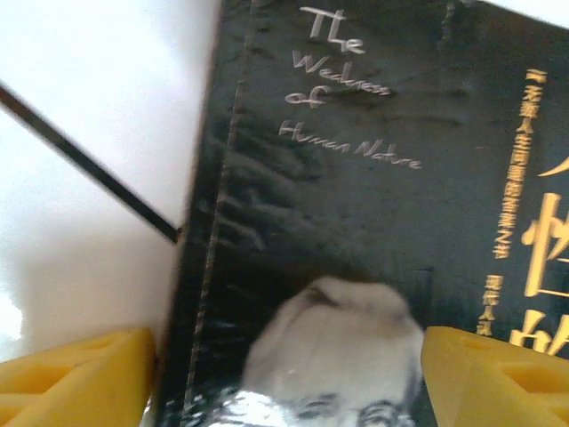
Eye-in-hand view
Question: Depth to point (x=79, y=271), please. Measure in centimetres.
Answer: 8

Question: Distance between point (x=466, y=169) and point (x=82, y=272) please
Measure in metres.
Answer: 0.10

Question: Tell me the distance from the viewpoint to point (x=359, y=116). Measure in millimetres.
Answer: 88

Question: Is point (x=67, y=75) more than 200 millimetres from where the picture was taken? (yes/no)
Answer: no

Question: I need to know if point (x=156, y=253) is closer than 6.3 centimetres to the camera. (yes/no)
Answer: no

